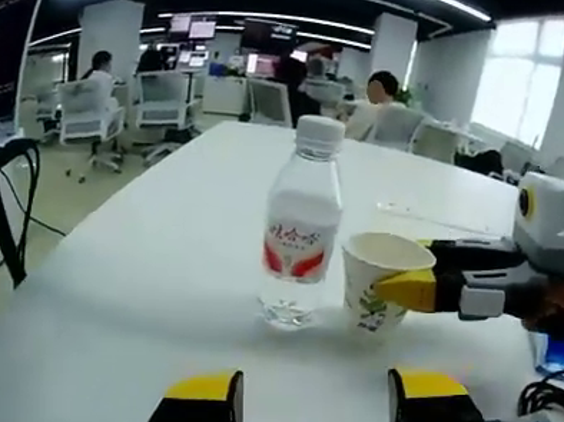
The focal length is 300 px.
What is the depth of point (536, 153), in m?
2.470
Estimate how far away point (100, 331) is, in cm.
21.5
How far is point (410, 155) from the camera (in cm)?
103.9
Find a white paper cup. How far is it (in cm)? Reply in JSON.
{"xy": [388, 248], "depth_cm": 26.8}
